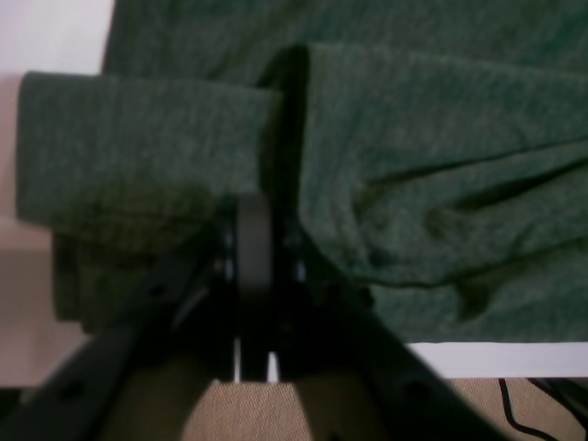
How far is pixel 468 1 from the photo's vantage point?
13.8 centimetres

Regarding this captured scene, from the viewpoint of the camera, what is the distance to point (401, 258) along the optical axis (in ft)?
0.457

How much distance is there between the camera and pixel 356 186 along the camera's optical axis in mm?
138

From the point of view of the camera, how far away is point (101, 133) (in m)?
0.119

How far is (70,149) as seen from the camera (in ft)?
0.386

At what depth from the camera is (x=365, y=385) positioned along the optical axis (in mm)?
65

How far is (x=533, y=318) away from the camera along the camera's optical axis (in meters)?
0.154

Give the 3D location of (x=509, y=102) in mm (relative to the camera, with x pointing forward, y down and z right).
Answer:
(140, -35, 63)

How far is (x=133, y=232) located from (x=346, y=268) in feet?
0.215

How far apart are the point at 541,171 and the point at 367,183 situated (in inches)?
2.13

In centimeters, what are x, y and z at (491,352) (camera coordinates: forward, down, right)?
(15.9, 4.6, 6.9)

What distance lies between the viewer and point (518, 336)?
6.09 inches

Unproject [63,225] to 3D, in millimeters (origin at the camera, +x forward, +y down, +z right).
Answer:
(121, 1, -66)

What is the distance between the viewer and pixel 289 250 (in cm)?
9.7

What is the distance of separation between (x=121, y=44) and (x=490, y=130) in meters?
0.112

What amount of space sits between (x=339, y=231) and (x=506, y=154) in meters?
0.057

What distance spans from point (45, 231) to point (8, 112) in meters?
0.036

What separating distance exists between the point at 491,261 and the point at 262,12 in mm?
104
